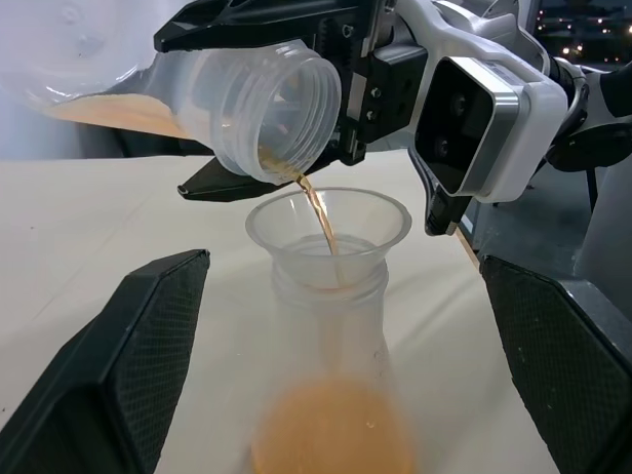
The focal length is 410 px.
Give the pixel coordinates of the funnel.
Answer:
(328, 224)

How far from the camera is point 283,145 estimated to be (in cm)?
13.8

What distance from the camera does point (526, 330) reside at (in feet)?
0.260

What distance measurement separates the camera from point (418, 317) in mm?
304

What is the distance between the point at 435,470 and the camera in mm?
195

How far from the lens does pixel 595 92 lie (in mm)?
257

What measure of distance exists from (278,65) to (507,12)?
0.109 meters

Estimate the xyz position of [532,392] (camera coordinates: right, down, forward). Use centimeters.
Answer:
(4.2, 3.0, 7.7)

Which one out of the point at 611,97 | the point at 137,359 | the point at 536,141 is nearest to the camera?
the point at 137,359

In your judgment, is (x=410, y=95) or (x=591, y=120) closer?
(x=410, y=95)

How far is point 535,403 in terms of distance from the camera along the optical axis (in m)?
0.076

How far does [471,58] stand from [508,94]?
2.2 centimetres

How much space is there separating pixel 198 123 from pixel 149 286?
7.1 centimetres

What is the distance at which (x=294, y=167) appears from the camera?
0.144 metres

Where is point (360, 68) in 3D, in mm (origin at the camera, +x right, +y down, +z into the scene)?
(15, -57, 136)

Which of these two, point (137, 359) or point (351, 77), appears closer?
point (137, 359)

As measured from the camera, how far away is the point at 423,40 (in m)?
0.142
